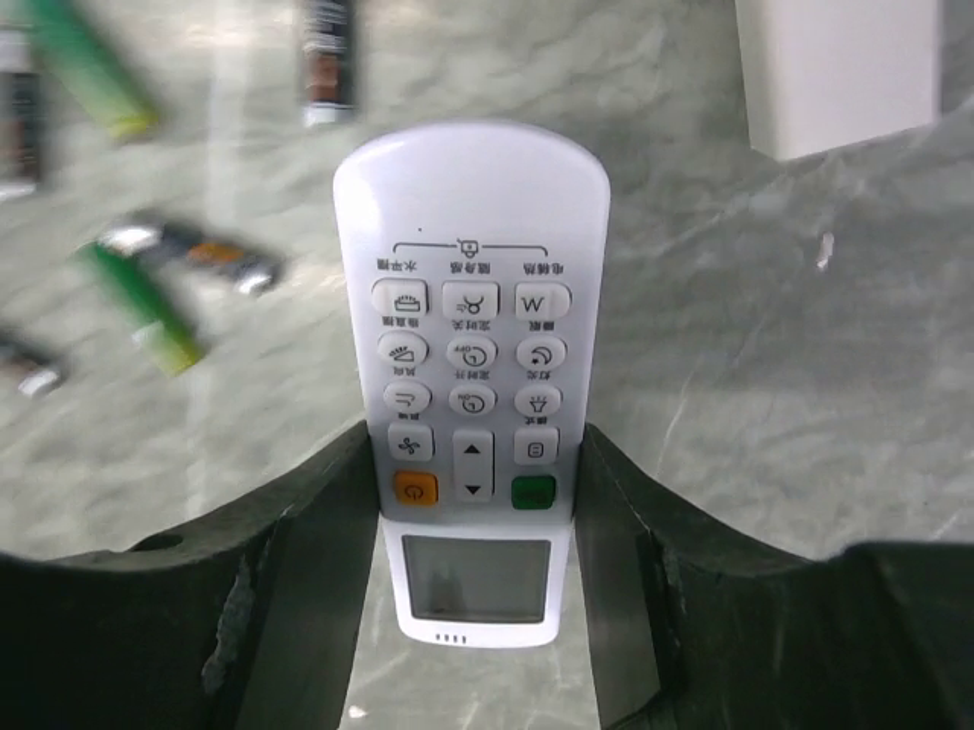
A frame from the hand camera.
Operator: Any idea how wide the remote control is?
Robot: 4.6 cm
Operator: Camera-to-remote control range?
Robot: 11.0 cm
